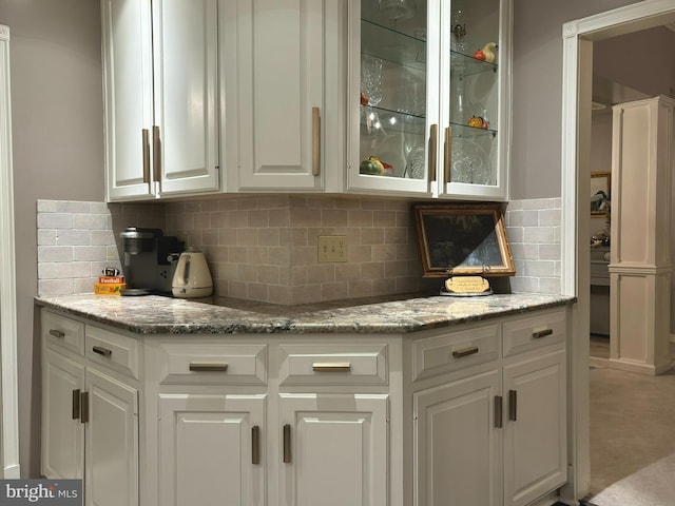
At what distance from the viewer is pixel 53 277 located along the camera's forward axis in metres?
2.63

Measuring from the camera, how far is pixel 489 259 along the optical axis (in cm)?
271

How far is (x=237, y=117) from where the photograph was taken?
203 cm

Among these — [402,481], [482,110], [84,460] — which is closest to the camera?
[402,481]

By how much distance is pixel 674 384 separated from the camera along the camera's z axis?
4340 millimetres

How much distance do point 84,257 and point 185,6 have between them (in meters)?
1.28

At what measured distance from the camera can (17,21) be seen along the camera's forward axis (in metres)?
2.47

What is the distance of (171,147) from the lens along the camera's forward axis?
231cm

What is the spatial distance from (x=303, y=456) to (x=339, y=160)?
3.34 ft

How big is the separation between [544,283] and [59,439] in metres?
2.25

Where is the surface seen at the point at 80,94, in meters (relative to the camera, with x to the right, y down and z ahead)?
(-1.22, -0.75, 2.68)

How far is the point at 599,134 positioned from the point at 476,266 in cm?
438

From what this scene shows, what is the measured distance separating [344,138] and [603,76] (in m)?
2.40

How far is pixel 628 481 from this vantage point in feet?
8.83

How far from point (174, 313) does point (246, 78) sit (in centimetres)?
89

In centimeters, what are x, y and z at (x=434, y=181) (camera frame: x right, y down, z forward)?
(41, -30, 238)

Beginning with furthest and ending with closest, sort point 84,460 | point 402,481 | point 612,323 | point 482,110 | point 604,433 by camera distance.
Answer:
point 612,323 > point 604,433 > point 482,110 > point 84,460 > point 402,481

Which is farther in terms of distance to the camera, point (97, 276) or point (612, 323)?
point (612, 323)

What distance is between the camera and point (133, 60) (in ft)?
8.18

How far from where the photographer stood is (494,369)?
7.06 feet

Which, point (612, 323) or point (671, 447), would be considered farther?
point (612, 323)

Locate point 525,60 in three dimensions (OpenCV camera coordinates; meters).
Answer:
(0.88, -0.90, 2.65)

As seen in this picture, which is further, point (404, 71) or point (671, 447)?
point (671, 447)
